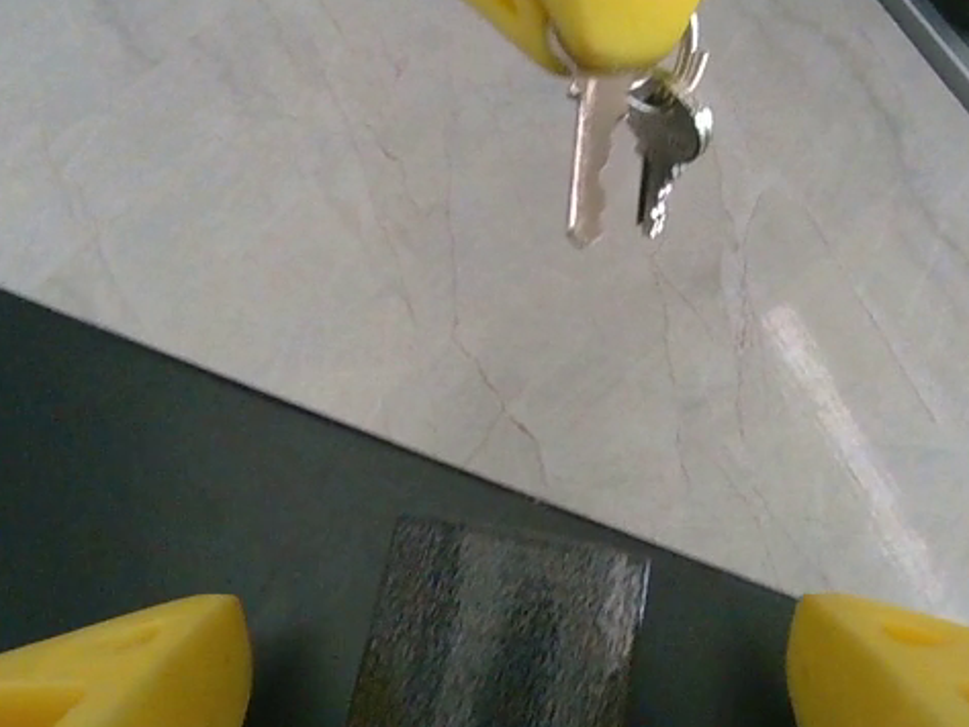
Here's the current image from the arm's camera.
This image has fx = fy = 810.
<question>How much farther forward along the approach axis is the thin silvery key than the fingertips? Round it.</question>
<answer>4 cm.</answer>
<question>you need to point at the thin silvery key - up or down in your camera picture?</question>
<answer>Up.</answer>
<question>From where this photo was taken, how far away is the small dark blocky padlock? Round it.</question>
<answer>9 cm.</answer>
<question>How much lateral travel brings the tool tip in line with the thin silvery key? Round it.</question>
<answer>Right: 1 cm.</answer>
